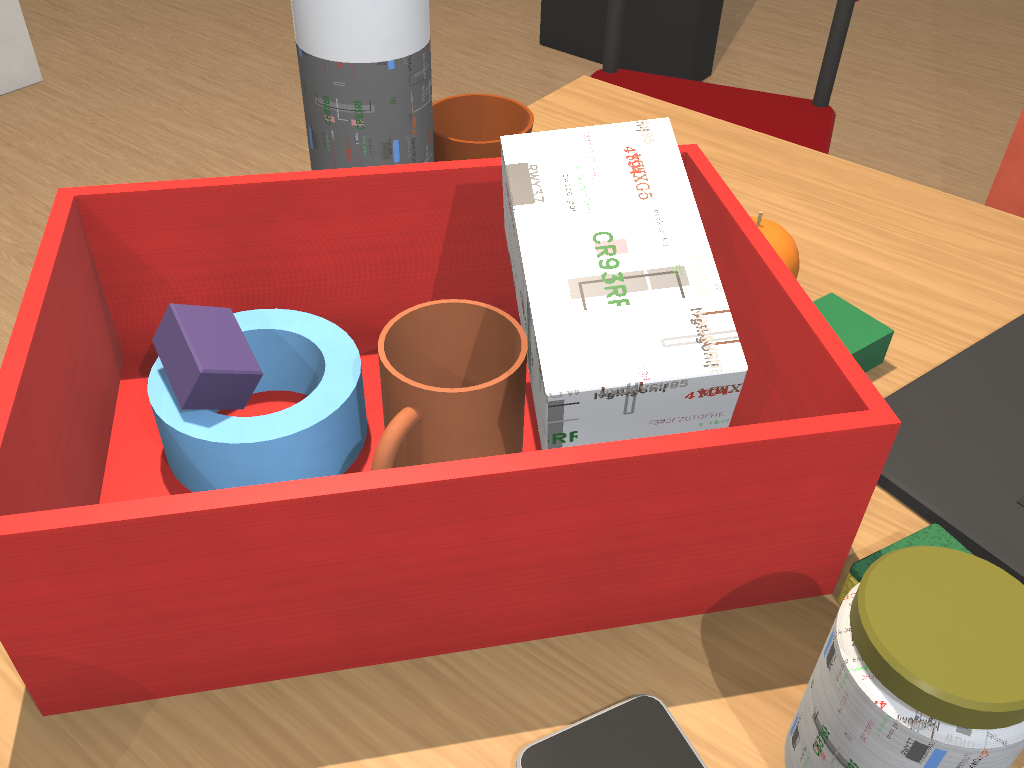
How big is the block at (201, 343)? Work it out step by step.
Real size ≈ 5.9 cm
Edges: (185, 305), (229, 408)
Size in the image = sqrt((229 - 185)^2 + (408 - 305)^2) = 112 px
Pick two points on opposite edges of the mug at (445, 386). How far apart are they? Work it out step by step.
Real size ≈ 7.0 cm
Edges: (381, 383), (524, 390)
Size in the image = sqrt((524 - 381)^2 + (390 - 383)^2) = 143 px
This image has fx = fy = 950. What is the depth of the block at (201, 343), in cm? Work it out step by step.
Distance from the camera = focal length * real size / size in the image = 950 * 5.9 / 112 = 50.0 cm
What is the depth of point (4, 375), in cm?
41.5
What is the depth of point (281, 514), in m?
0.369
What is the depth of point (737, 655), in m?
0.456
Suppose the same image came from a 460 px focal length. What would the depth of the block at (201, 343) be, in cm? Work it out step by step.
Distance from the camera = focal length * real size / size in the image = 460 * 5.9 / 112 = 24.2 cm
